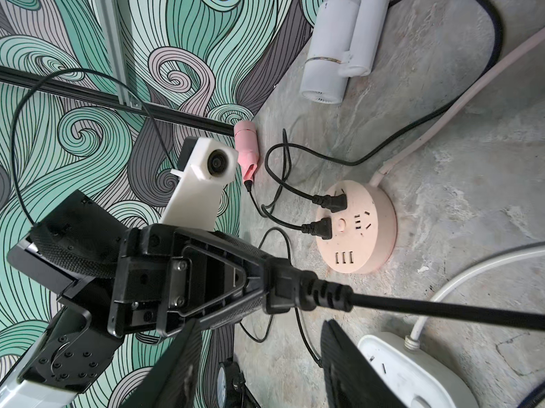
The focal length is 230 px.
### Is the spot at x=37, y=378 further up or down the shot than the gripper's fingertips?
down

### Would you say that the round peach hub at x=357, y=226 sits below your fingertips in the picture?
no

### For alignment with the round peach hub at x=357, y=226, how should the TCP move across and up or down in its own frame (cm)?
11.3 cm right; 5.5 cm down

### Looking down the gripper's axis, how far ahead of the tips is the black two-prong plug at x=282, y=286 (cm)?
about 2.4 cm

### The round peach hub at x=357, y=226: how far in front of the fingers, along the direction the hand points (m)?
about 0.165 m

